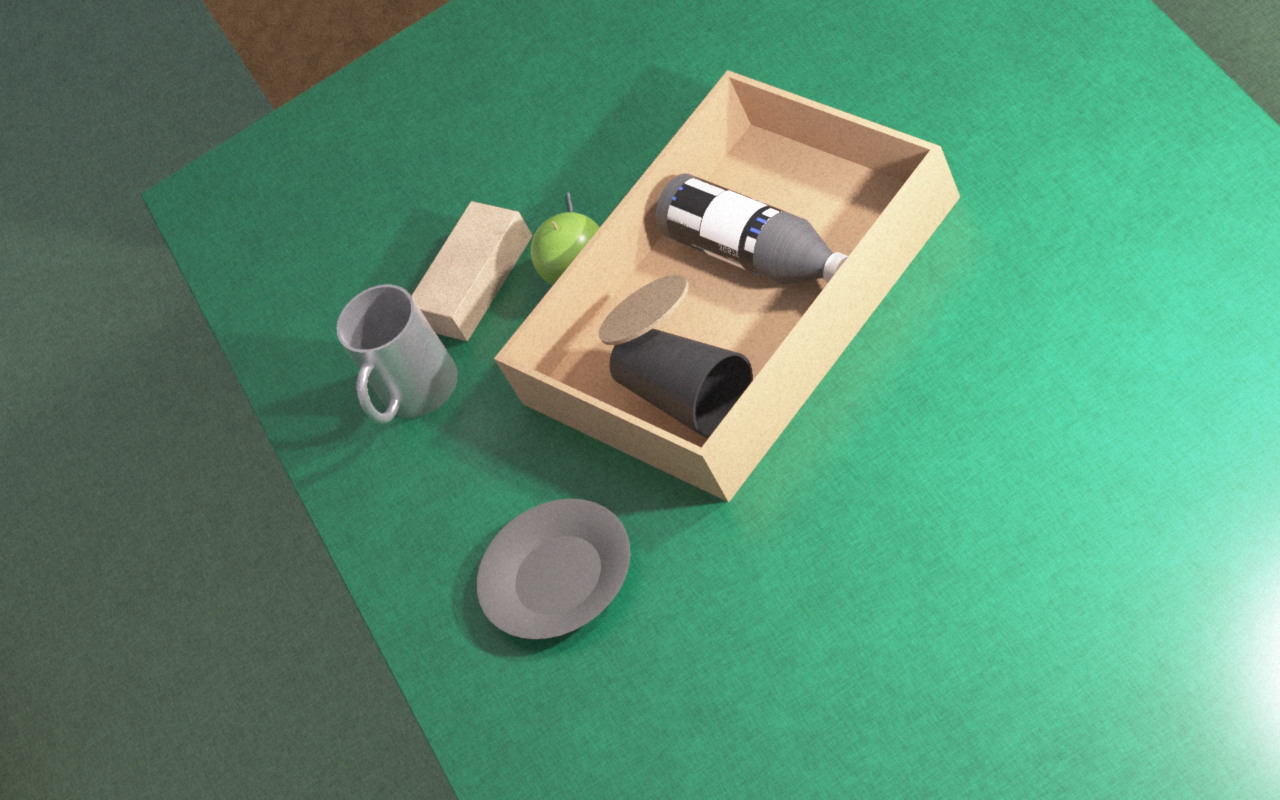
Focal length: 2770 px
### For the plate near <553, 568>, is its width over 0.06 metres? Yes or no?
yes

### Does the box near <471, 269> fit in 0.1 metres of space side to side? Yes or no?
yes

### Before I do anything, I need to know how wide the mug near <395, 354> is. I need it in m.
~0.08 metres

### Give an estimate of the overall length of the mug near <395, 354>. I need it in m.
~0.13 metres

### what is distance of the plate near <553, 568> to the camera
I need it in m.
~2.52 metres

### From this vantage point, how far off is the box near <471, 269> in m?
~2.73 metres

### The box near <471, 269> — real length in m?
~0.14 metres

